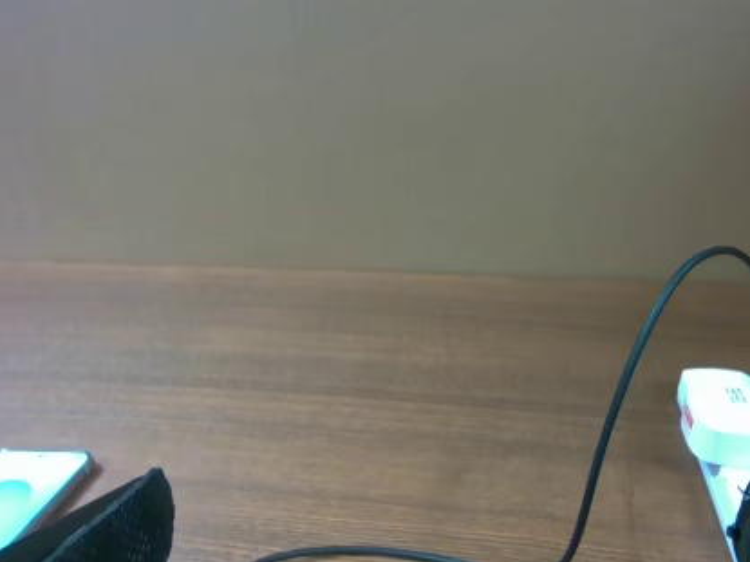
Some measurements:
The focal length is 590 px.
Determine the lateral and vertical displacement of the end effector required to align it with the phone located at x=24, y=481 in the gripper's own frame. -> Left: 26.0 cm, down: 17.7 cm.
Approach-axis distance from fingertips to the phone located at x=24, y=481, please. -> 19.6 cm.
